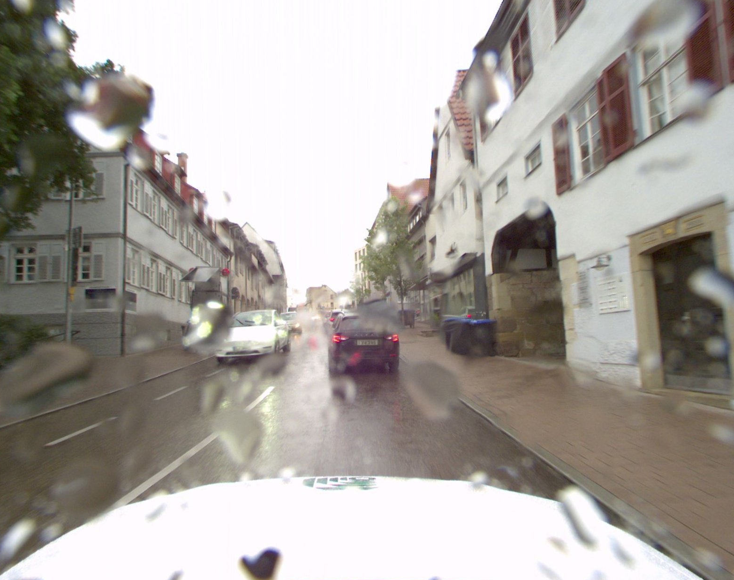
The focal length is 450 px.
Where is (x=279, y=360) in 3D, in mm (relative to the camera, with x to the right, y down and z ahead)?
(-2751, 2166, 13817)

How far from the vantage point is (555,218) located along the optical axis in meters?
10.0

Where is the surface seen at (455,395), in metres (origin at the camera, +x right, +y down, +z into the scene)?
(1.49, 1.81, 7.93)

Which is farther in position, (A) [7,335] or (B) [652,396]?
(A) [7,335]

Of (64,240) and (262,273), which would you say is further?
(262,273)

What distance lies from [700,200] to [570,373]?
13.3 ft

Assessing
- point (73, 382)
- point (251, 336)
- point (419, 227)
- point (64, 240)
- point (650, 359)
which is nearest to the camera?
point (650, 359)

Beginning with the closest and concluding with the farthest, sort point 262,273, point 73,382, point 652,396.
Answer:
point 652,396, point 73,382, point 262,273

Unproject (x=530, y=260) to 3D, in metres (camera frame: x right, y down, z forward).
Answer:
(4.95, -0.86, 14.48)

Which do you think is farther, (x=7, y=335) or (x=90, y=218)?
(x=90, y=218)

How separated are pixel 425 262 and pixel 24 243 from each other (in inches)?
924

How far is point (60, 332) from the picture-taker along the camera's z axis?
590 inches

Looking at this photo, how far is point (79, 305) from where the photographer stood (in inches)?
591

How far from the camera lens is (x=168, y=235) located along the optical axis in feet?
67.5

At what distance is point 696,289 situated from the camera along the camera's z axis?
22.0ft

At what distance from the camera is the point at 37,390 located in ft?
30.3

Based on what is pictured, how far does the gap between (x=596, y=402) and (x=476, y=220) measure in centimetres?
915

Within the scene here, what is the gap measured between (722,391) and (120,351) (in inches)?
624

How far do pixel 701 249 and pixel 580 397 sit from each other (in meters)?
2.59

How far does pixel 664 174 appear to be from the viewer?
6.97m

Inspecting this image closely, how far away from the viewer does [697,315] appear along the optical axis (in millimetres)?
6700

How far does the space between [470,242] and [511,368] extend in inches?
237

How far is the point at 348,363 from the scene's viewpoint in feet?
35.8
